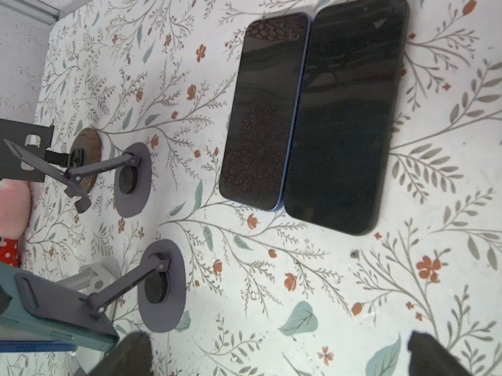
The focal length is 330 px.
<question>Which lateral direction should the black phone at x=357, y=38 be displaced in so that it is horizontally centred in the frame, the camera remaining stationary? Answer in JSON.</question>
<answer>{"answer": "left"}</answer>
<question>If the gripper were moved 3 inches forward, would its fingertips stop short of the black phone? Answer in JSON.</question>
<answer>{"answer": true}</answer>
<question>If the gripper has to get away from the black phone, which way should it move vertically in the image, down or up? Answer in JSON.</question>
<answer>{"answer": "down"}</answer>
